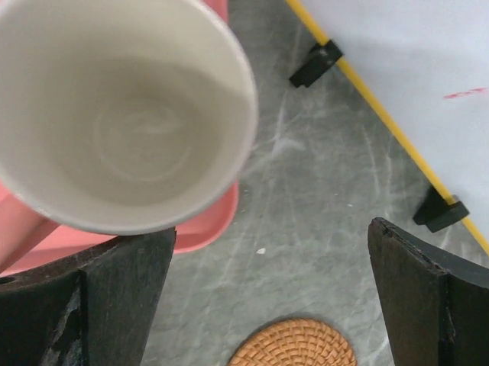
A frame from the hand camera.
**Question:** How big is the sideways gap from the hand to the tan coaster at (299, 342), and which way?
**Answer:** right 0.6 inches

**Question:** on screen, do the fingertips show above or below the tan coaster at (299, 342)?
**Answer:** above

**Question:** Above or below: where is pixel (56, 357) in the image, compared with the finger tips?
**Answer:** below

